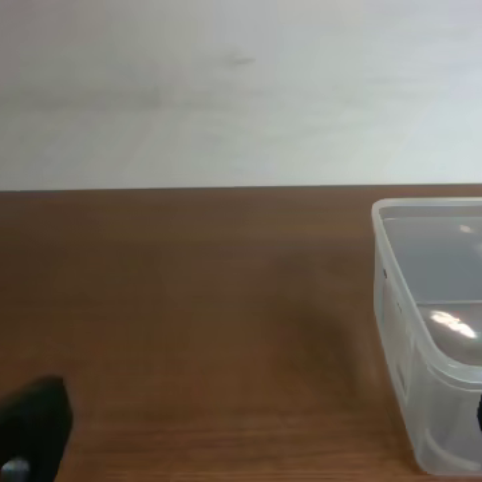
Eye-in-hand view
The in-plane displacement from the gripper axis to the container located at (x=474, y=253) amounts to 17 centimeters to the right and 10 centimeters down.
